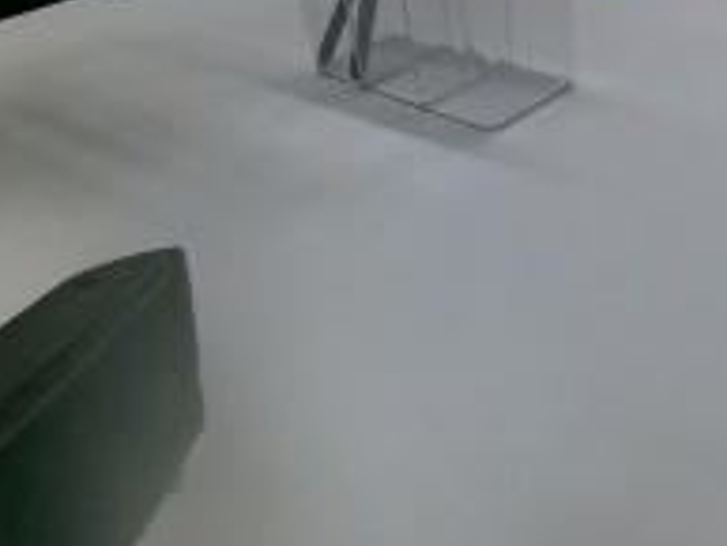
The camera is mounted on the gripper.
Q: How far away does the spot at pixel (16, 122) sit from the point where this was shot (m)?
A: Roughly 0.437 m.
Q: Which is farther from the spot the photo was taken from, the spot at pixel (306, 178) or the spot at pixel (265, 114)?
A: The spot at pixel (265, 114).
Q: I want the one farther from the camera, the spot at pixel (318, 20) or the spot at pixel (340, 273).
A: The spot at pixel (318, 20).
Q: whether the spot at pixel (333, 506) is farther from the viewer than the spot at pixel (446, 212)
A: No.
